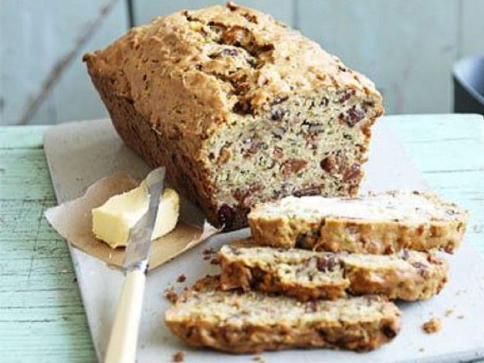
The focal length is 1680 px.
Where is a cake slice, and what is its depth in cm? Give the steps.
Pixel: (278, 321)
Edge pixels: (166, 316), (398, 324)
Size in pixels = sqrt((398 - 166)^2 + (324 - 316)^2) = 232 px
True size: about 11.5 cm
Depth = focal length * true size / size in pixels = 1680 * 11.5 / 232 = 83.3 cm
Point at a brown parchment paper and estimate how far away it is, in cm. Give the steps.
Pixel: (88, 242)
Edge pixels: (47, 210), (219, 231)
Size in pixels = sqrt((219 - 47)^2 + (231 - 210)^2) = 173 px
True size: about 9.8 cm
Depth = focal length * true size / size in pixels = 1680 * 9.8 / 173 = 95.2 cm
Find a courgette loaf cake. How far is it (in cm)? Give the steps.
Pixel: (236, 107)
Edge pixels: (83, 57), (367, 148)
Size in pixels = sqrt((367 - 83)^2 + (148 - 57)^2) = 298 px
True size: about 17.0 cm
Depth = focal length * true size / size in pixels = 1680 * 17.0 / 298 = 95.8 cm
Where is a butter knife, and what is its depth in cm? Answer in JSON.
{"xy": [133, 288], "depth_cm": 85.9}
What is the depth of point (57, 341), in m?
0.86
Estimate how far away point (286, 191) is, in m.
0.97
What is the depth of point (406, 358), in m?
0.83
